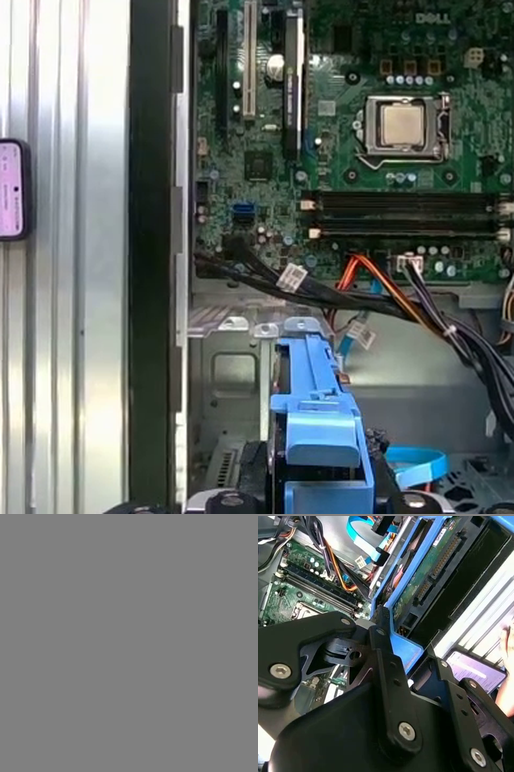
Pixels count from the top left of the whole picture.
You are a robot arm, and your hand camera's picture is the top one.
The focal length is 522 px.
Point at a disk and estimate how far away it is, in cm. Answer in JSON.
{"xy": [321, 454], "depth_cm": 12.3}
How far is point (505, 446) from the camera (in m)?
0.42
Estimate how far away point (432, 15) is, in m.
0.39
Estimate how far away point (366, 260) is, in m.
0.36
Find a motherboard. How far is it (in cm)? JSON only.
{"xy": [374, 137], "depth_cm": 39.2}
